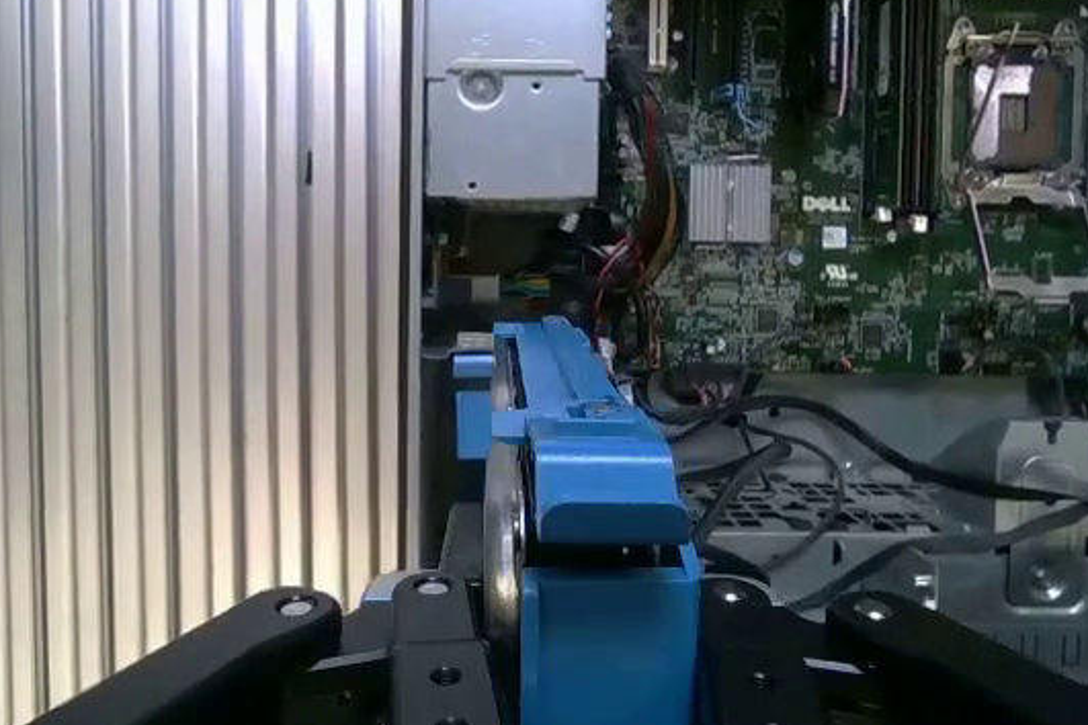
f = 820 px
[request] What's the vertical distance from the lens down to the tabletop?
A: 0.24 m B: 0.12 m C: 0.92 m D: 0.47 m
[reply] D
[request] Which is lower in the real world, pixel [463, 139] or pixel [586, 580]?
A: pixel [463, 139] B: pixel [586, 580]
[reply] A
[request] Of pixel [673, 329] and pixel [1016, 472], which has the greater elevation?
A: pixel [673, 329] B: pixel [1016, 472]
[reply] B
